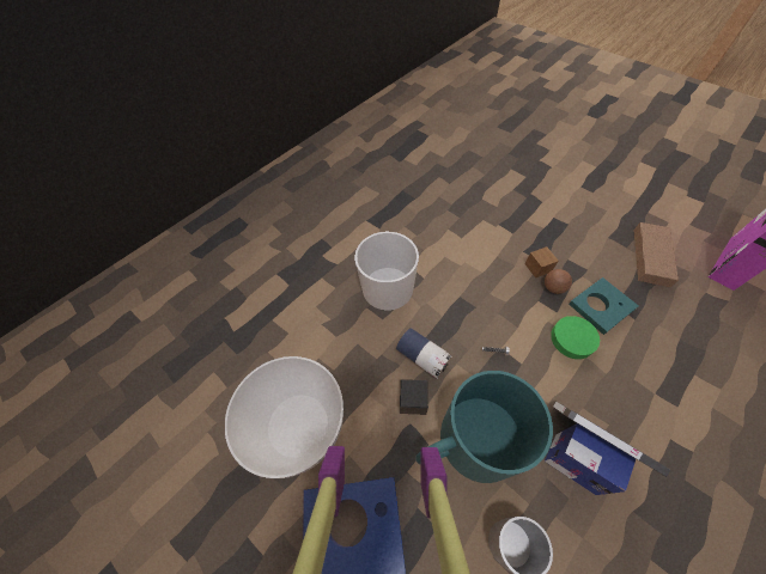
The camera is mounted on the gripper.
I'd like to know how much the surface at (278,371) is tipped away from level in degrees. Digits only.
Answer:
76
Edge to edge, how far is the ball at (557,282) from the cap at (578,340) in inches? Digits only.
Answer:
1.4
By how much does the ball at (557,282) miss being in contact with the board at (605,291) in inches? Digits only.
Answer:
0.5
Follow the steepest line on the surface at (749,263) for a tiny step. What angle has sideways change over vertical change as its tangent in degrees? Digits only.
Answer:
0
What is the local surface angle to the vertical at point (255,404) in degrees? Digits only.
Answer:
25
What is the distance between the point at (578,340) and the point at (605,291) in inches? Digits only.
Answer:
3.7
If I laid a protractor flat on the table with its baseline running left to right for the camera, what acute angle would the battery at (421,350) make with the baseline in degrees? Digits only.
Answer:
39
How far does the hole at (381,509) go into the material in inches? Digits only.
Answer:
0.3
